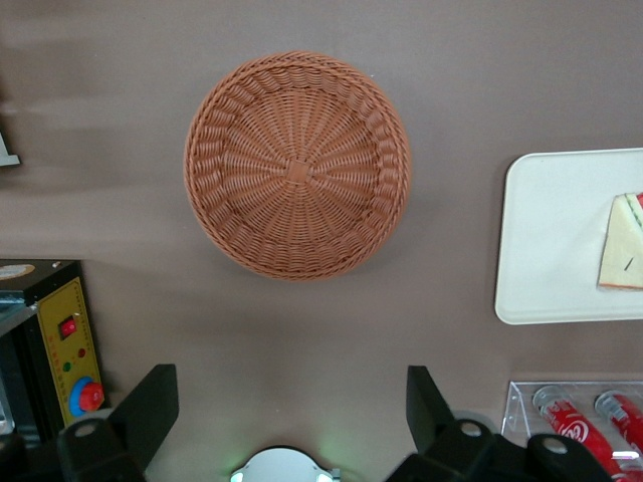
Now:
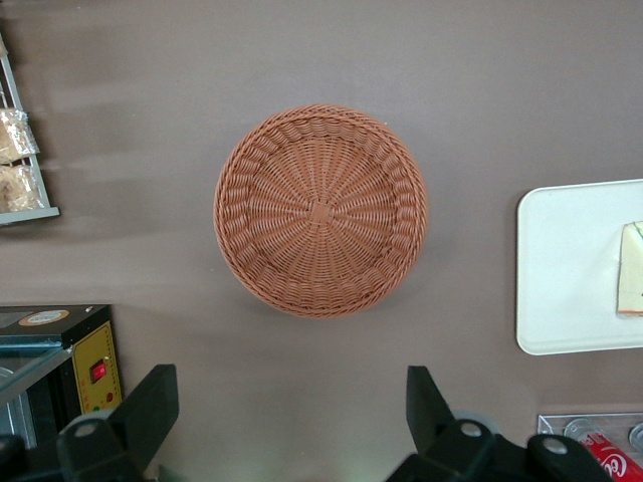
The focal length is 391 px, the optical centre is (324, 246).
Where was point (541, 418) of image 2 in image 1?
[512, 384]
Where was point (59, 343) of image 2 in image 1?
[22, 300]
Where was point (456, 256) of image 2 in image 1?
[439, 222]
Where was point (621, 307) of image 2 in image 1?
[602, 280]
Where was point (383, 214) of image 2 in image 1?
[364, 175]
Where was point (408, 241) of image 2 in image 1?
[389, 205]
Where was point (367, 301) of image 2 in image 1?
[344, 266]
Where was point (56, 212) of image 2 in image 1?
[16, 160]
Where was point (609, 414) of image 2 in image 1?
[578, 381]
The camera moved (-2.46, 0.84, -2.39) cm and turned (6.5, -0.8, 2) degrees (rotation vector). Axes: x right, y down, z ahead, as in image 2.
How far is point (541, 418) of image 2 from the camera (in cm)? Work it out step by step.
Same point in image 1: (512, 384)
Lens distortion: small
Without the rotation = (512, 384) rotated by (-6.5, 0.8, -2) degrees = (534, 430)
Parallax in y = 430 - 418 = 12 px
Pixels from centre = 430 - 246 = 184 px
Depth = (focal length * move down - pixels from centre * move ahead) / parallax = (391 * 0.84 - 184 * (-2.39)) / 12 = (328.44 - (-439.76)) / 12 = 768.2 / 12 = 64.0 cm
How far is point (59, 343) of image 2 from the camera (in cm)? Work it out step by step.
Same point in image 1: (22, 300)
Lens distortion: small
Without the rotation = (22, 300) rotated by (-6.5, 0.8, -2) degrees = (26, 356)
Parallax in x = 26 - 59 = -33 px
Pixels from centre = 26 - 324 = -298 px
Depth = (focal length * move right - pixels from centre * move ahead) / parallax = (391 * (-2.46) - (-298) * (-2.39)) / (-33) = (-961.86 - 712.22) / (-33) = -1674.08 / (-33) = 50.7 cm
